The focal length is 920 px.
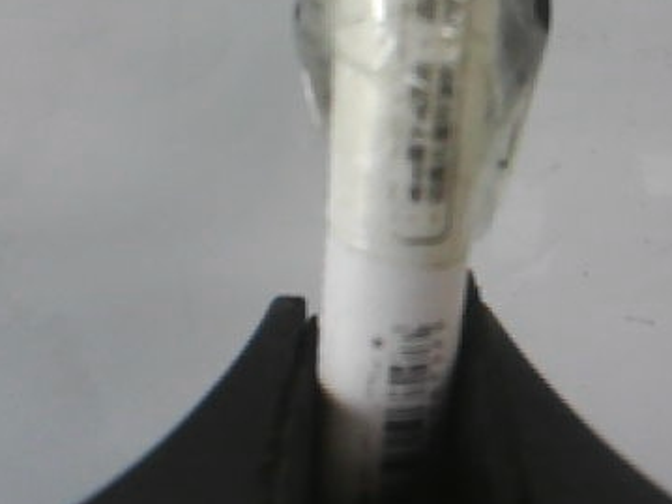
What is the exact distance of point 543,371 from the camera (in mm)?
242

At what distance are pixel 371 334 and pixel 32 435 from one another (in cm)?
18.7

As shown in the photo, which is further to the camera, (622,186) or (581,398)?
(581,398)

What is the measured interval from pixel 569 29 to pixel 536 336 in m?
0.085

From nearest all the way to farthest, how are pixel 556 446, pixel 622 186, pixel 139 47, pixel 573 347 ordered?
pixel 556 446 → pixel 139 47 → pixel 622 186 → pixel 573 347

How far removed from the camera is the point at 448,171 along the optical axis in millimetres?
87

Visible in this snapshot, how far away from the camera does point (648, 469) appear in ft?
0.880

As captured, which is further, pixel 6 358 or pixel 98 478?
pixel 98 478

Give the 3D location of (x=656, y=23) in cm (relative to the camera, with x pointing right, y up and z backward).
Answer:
(6.5, 4.6, -18.1)

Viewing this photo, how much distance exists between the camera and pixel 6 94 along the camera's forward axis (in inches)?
7.52

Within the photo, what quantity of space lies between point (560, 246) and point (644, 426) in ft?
0.234

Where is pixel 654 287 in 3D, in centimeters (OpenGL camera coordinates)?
(7.8, -0.9, -22.4)

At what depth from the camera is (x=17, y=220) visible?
211mm

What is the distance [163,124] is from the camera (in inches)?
7.70

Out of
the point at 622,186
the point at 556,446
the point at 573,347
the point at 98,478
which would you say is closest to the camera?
the point at 556,446

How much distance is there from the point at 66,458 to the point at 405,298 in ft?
0.639

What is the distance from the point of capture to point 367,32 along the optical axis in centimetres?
8.1

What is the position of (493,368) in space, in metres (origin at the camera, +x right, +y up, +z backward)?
(0.016, -0.012, -0.097)

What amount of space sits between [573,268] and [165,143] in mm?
100

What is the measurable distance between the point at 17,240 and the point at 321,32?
0.148 m

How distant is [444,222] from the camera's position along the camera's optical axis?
90 mm

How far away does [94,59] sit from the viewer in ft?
0.611

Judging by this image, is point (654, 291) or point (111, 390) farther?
point (111, 390)
